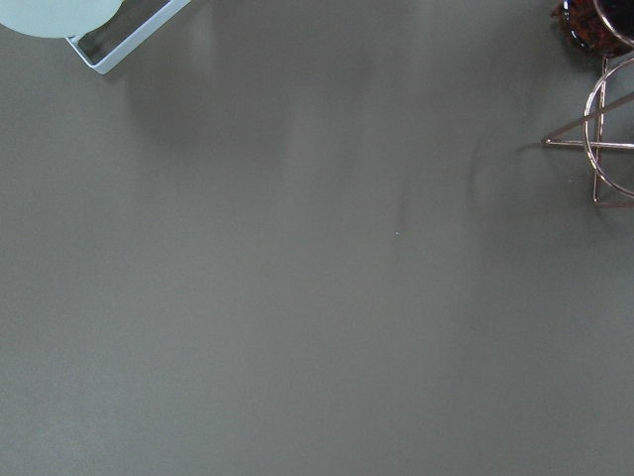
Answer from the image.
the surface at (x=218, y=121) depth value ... 13 in
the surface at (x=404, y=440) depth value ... 14 in
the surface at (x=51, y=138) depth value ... 14 in
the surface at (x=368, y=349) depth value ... 13 in
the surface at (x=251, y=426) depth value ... 14 in
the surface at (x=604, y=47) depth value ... 12 in
